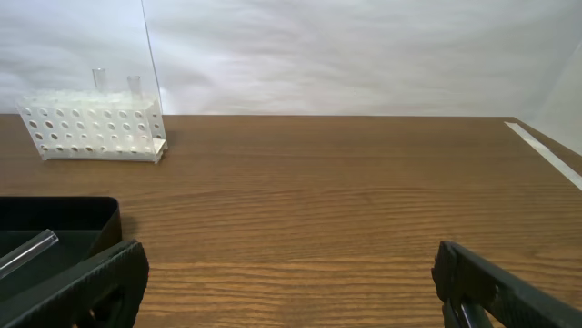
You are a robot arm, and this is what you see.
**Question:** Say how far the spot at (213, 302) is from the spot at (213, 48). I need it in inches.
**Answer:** 18 inches.

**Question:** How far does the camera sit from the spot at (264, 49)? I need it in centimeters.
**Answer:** 56 centimeters.

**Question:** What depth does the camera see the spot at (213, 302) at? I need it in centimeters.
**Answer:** 27 centimeters.

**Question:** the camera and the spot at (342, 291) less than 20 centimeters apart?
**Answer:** No.

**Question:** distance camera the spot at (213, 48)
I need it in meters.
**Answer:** 0.55 meters.

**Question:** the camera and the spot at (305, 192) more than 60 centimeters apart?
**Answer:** No.

